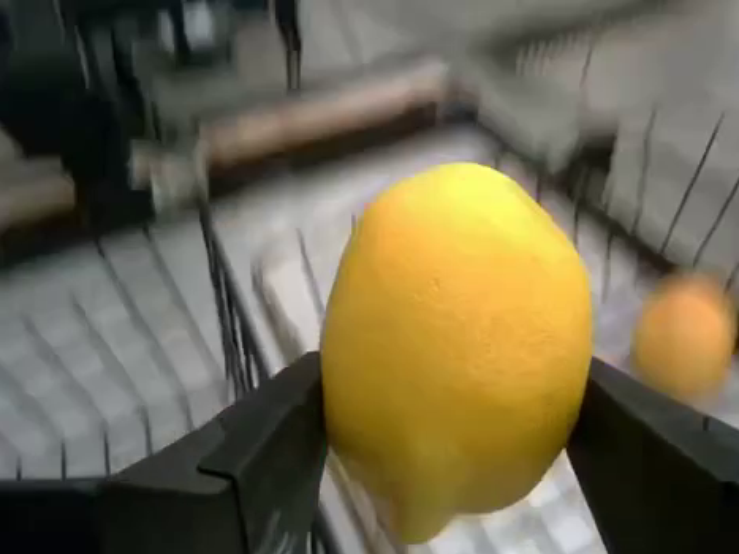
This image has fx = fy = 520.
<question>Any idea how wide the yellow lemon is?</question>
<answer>4.7 centimetres.</answer>
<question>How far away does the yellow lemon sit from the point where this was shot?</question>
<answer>7.9 centimetres.</answer>
